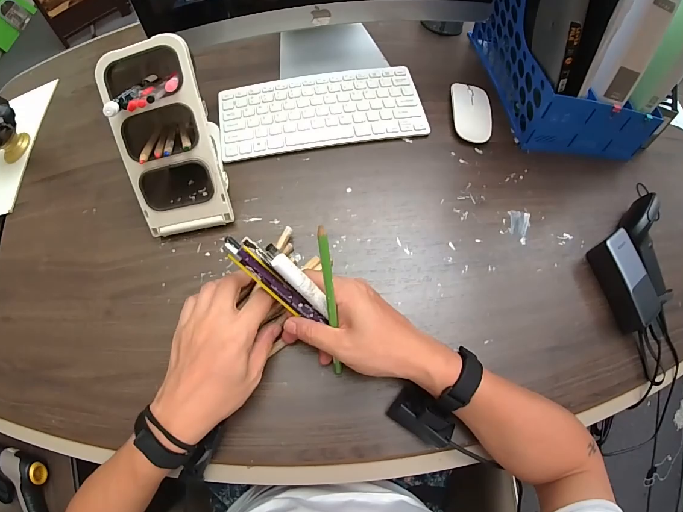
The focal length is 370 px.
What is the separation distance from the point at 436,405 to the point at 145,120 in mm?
451

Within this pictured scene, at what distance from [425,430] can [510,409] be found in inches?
3.45

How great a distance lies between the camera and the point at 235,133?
46.6 centimetres

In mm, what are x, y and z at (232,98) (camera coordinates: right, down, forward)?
(-150, -228, 480)

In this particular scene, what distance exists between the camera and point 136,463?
0.26 m

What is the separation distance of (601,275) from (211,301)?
0.50 m

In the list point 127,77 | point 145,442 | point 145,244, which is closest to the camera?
point 145,442

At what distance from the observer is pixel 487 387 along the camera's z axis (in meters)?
0.31

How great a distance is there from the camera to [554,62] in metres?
0.36

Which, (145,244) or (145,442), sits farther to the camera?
(145,244)

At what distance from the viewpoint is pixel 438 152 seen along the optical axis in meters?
0.48

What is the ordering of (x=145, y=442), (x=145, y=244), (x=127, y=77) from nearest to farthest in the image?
(x=145, y=442) → (x=127, y=77) → (x=145, y=244)

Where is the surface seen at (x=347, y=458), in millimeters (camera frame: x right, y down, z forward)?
(14, 215, 352)

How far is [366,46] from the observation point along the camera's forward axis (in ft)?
1.85

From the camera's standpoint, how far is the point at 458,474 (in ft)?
1.79

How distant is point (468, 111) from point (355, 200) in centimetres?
21.7

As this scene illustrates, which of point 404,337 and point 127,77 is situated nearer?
point 404,337

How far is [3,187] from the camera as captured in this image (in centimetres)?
46.0

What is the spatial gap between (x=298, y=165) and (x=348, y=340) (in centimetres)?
25.0

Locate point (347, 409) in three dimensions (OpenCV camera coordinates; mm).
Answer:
(11, 161, 366)

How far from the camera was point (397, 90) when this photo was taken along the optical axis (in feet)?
1.62

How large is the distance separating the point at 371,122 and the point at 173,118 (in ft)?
0.87
